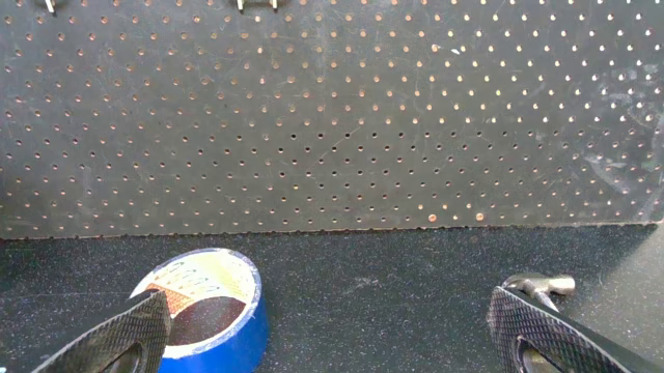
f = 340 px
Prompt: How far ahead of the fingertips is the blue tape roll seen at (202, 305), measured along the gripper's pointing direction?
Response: ~12.8 centimeters

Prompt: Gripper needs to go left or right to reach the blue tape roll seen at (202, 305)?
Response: Left

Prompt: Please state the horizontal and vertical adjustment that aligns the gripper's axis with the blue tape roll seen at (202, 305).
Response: Left by 10.9 centimeters, down by 14.6 centimeters

